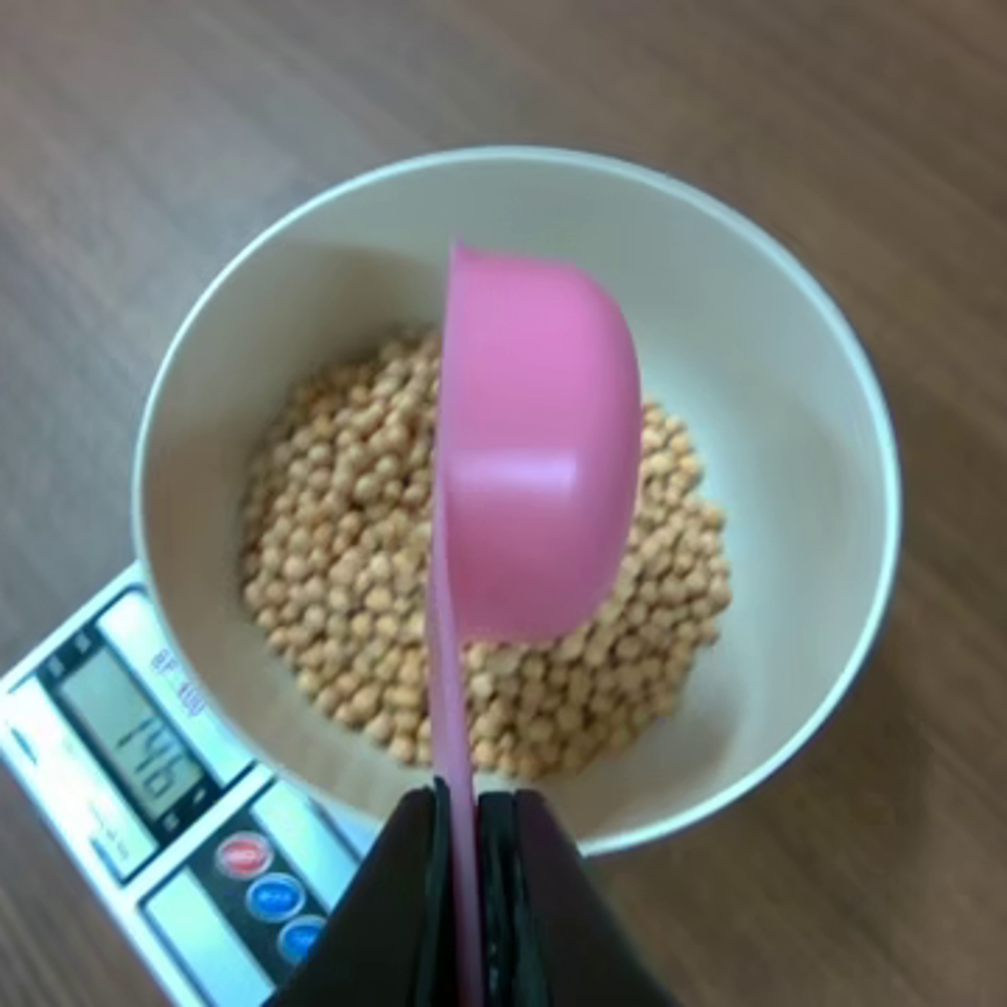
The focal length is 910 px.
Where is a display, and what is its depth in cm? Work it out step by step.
Pixel: (135, 739)
Endpoints: (84, 664), (177, 800)
Size in pixels = sqrt((177 - 84)^2 + (800 - 664)^2) = 165 px
Real size: about 4.9 cm
Distance from the camera = focal length * real size / size in pixels = 910 * 4.9 / 165 = 27.0 cm
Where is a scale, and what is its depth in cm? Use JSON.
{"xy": [216, 857], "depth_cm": 24.8}
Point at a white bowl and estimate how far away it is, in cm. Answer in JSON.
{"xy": [751, 353], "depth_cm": 23.3}
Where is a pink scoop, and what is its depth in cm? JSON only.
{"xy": [538, 395], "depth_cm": 13.5}
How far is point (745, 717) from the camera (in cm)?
20.3
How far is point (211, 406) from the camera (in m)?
0.221
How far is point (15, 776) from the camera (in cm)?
27.2
